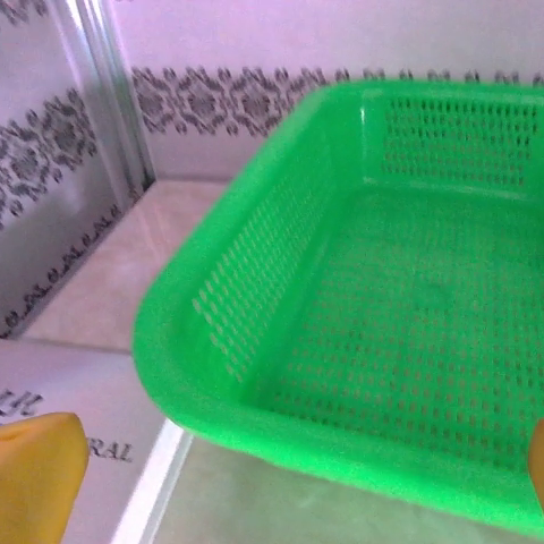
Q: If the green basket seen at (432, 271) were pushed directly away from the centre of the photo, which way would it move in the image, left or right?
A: right
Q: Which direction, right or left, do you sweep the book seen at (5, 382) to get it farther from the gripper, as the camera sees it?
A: left
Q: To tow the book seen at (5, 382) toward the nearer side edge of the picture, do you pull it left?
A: yes
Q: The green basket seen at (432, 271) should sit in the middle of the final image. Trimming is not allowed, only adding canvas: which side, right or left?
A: right
